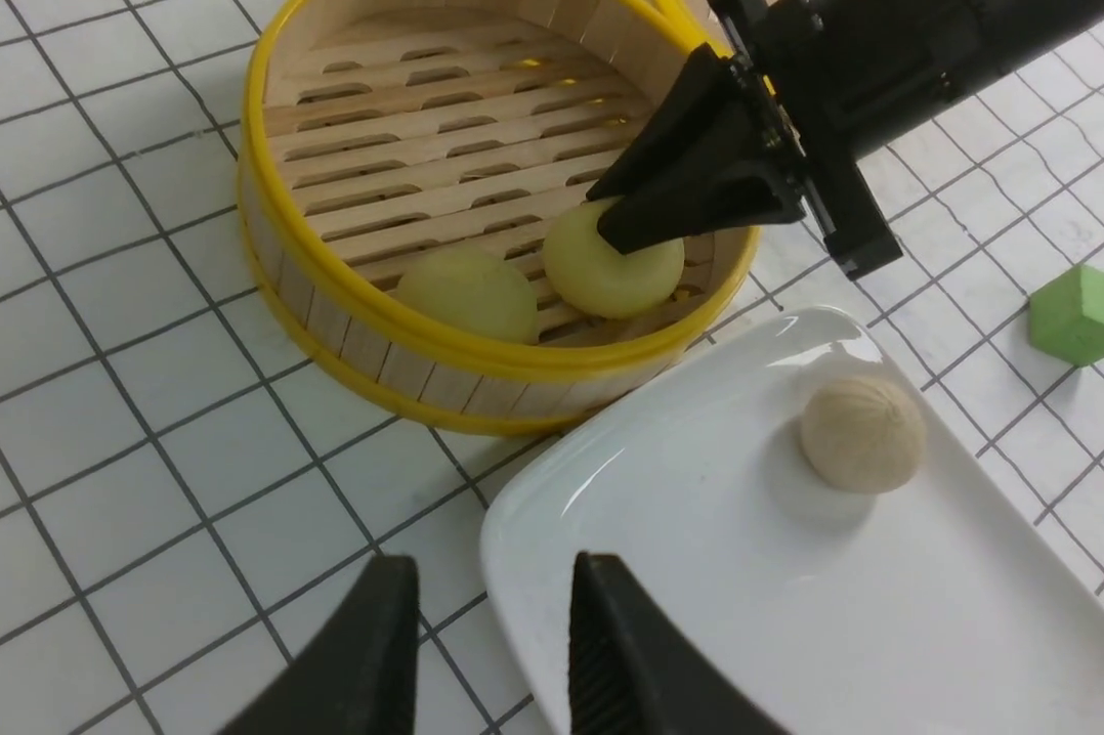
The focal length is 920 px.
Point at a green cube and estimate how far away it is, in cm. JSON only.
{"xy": [1071, 313], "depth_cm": 46.6}
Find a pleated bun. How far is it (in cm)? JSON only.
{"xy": [862, 436], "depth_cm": 38.9}
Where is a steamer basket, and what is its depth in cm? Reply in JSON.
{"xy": [455, 350], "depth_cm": 32.6}
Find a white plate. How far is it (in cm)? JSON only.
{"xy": [720, 613], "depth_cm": 36.8}
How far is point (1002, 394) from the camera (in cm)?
46.2
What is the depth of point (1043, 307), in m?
0.485
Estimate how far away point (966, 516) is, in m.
0.420
